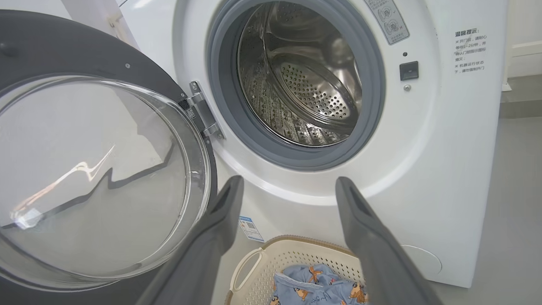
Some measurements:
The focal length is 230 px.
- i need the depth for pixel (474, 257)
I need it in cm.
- Approx. 36.2 cm.
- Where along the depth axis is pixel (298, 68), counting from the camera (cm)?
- Approx. 67.2 cm.
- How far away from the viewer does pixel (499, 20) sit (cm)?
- Approx. 19.7 cm.
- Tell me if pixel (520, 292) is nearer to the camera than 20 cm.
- Nope.
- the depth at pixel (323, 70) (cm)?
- Approx. 64.4 cm.
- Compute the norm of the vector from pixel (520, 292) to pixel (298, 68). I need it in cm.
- Approx. 70.0 cm.
